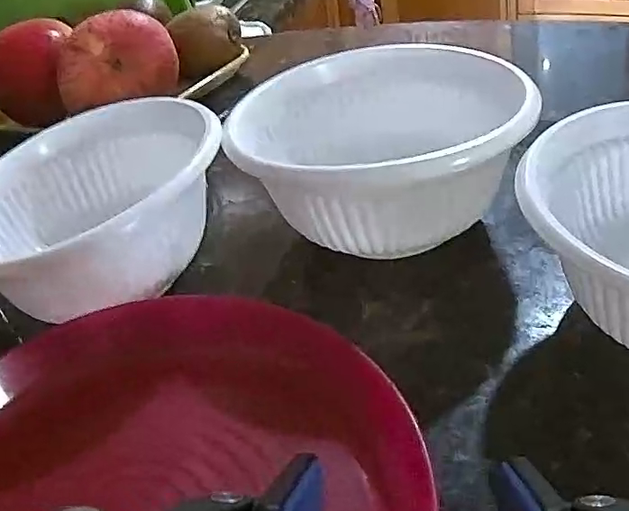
In camera coordinates, the spot at column 341, row 241 has a depth of 25.8 cm.
Along the camera's viewing axis, the spot at column 446, row 200 is 23.8 cm out.
The spot at column 203, row 320 and the spot at column 144, row 41 differ in depth, and the closer of them is the spot at column 203, row 320.
Looking through the camera, the spot at column 233, row 116 is about 27.8 cm away.
From the viewpoint of this photo, the spot at column 123, row 135 is 31.2 cm away.
The estimated distance from the spot at column 144, row 41 to the spot at column 560, row 88 is 26.0 cm.
A string stretched from the spot at column 341, row 241 to the spot at column 203, row 320 would measure 6.1 cm.
